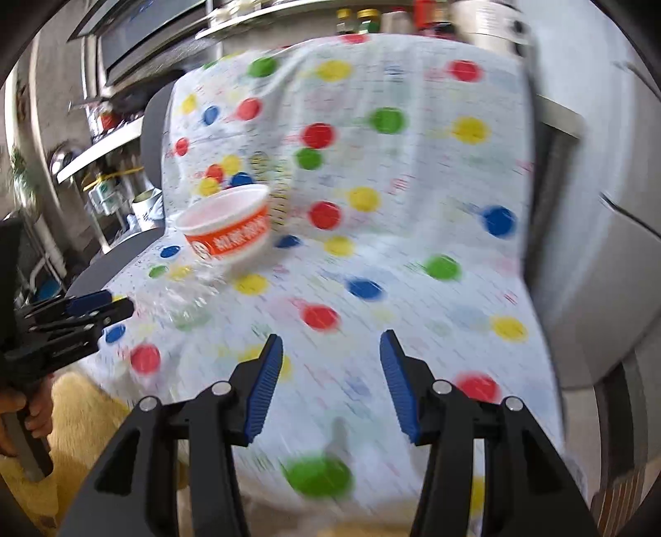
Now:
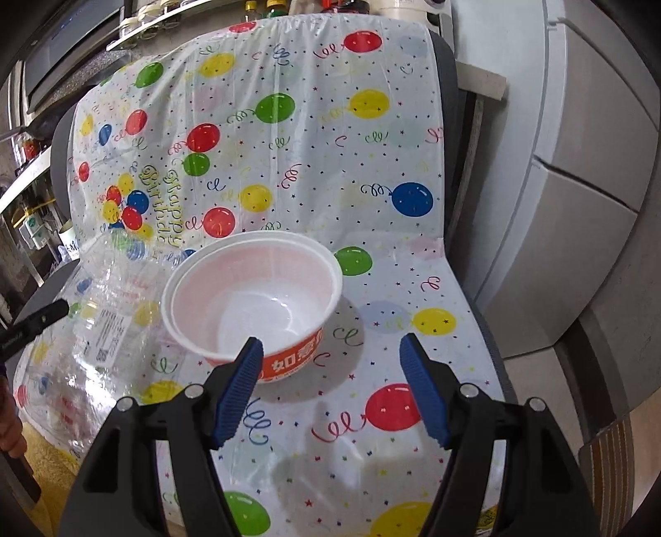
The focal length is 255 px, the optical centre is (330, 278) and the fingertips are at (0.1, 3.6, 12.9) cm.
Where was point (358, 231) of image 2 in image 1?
[451, 243]
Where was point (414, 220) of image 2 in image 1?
[500, 241]
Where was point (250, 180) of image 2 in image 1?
[359, 182]
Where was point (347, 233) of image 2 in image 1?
[442, 243]
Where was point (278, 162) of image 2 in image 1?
[386, 170]
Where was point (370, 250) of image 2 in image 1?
[459, 260]
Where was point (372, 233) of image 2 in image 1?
[463, 246]
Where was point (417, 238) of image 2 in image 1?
[500, 257]
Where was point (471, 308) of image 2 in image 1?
[540, 324]
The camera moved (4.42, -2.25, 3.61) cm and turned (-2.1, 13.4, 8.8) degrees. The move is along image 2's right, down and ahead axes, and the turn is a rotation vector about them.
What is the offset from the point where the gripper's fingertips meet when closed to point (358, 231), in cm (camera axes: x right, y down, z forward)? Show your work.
Same point in image 1: (451, 243)
Lens distortion: too large to triangulate
Depth by eye ≈ 32.3 cm
Right of the camera ≈ 3.7 cm
Down from the camera ≈ -6.1 cm
Offset = (right, down, depth) - fingertips = (3.7, -6.1, 32.3) - (0.1, 3.6, 12.9) = (3.6, -9.7, 19.4) cm
Between the fingers? no
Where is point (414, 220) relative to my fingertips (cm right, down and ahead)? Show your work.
Same point in image 1: (500, 241)
Lens distortion: too large to triangulate
Depth by eye ≈ 31.3 cm
Right of the camera ≈ 11.0 cm
Down from the camera ≈ -7.5 cm
Offset = (right, down, depth) - fingertips = (11.0, -7.5, 31.3) - (0.1, 3.6, 12.9) = (10.9, -11.1, 18.4) cm
Between the fingers? no
